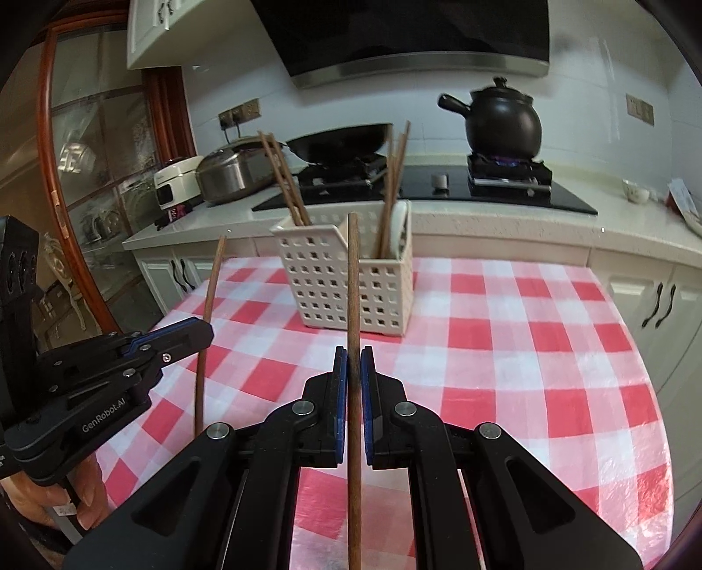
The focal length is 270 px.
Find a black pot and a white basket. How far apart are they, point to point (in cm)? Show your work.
Black pot: pixel (503, 125), depth ≈ 46.7 cm
White basket: pixel (313, 252), depth ≈ 29.9 cm
Gap across the image ≈ 51.5 cm
Depth gap = 46.7 - 29.9 = 16.8 cm
Straight-line distance = √(gap across the image² + depth gap²) = √(51.5² + 16.8²) = 54.2 cm
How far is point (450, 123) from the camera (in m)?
0.79
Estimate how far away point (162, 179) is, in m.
0.89
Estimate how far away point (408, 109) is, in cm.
80.9
